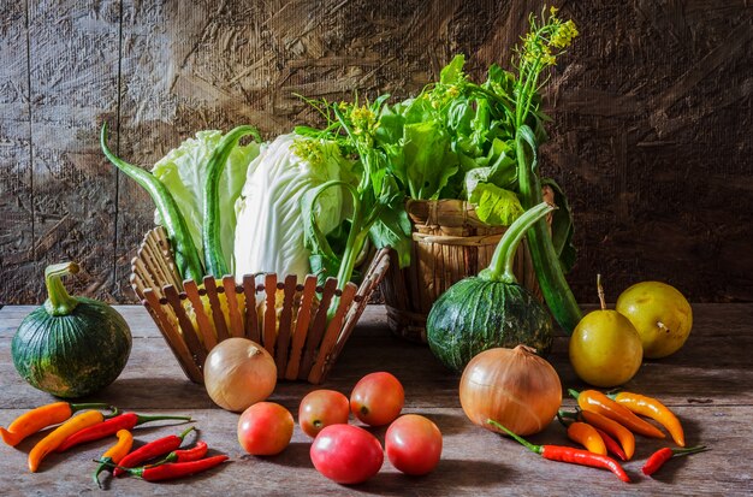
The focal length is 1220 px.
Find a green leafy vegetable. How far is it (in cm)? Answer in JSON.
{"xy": [361, 191], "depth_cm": 123.4}
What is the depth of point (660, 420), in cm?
105.9
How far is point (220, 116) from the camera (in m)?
1.426
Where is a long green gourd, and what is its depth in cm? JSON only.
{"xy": [544, 237], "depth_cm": 122.3}
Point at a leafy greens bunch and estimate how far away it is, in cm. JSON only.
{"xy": [458, 157], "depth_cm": 122.1}
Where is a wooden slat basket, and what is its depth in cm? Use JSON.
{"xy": [250, 311], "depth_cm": 113.5}
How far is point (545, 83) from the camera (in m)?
1.397
